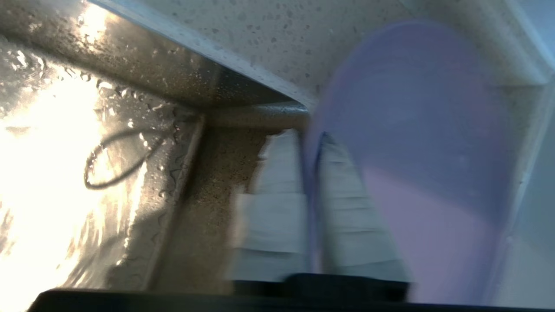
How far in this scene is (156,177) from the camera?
0.345 m

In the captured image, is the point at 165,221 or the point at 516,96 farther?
the point at 165,221

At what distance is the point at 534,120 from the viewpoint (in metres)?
0.220

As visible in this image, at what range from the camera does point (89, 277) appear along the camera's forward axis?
1.073 feet

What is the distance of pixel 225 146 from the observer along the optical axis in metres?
0.283

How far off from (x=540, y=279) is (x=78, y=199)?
0.443 m

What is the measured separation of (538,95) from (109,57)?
0.357 metres

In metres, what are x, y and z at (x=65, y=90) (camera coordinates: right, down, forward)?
(-0.223, -0.070, 0.291)

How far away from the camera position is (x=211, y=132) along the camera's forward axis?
32.4 centimetres

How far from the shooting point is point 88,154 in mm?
309

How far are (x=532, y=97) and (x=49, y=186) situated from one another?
18.32 inches

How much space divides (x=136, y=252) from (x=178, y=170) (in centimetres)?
11.2

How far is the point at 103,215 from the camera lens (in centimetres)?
32.4

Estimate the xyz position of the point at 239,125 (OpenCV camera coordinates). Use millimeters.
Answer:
(-36, -30, 264)

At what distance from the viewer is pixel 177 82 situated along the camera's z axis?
24.4cm

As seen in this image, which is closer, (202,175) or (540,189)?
(540,189)

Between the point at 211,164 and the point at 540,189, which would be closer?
the point at 540,189

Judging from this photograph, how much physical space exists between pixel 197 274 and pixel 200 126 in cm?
17.4

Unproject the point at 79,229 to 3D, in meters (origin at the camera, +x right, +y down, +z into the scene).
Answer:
(-0.225, 0.083, 0.314)

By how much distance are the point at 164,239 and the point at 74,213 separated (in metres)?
0.104

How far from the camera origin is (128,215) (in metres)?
0.335
